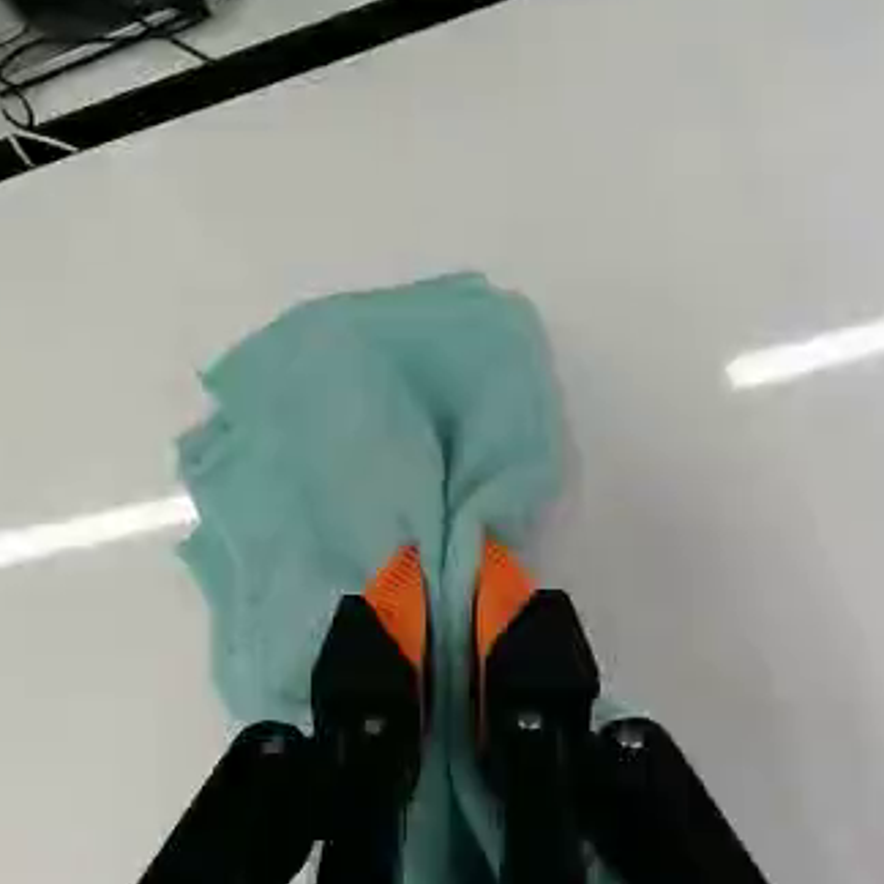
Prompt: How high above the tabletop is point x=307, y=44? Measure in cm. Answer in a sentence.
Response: It's 0.0 cm up.

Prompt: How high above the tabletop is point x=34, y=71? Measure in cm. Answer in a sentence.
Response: Its height is 1.5 cm.

